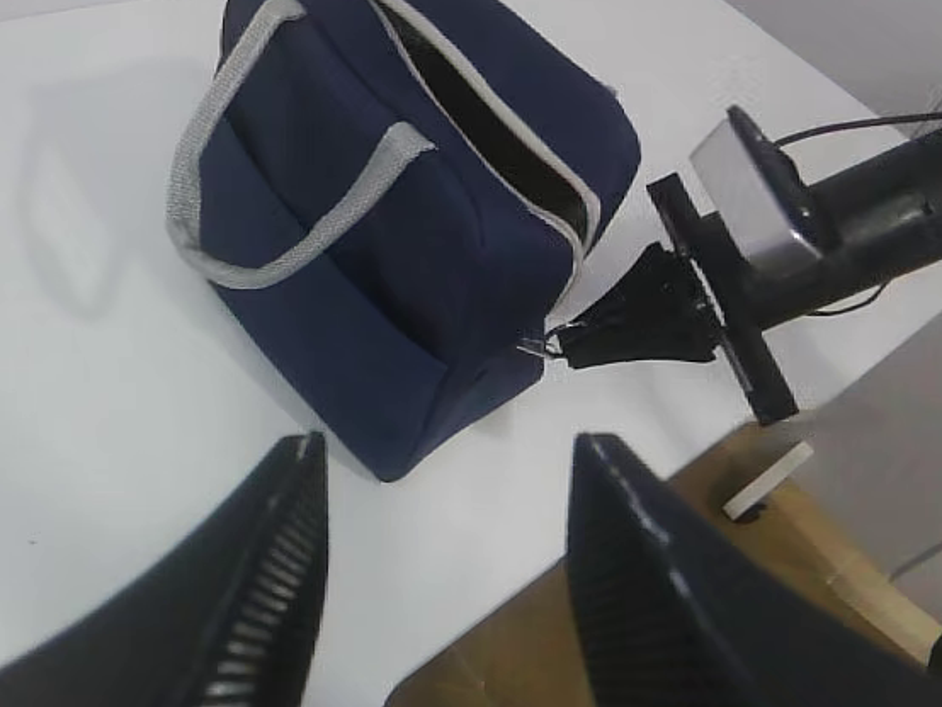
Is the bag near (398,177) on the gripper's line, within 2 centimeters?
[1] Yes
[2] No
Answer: [2] No
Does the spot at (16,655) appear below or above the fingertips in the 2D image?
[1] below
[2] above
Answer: [1] below
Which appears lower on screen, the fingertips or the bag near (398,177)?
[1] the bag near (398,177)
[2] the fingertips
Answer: [2] the fingertips
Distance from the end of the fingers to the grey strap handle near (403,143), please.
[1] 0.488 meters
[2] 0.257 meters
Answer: [2] 0.257 meters
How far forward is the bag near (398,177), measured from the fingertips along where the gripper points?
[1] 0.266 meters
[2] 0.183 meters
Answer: [1] 0.266 meters
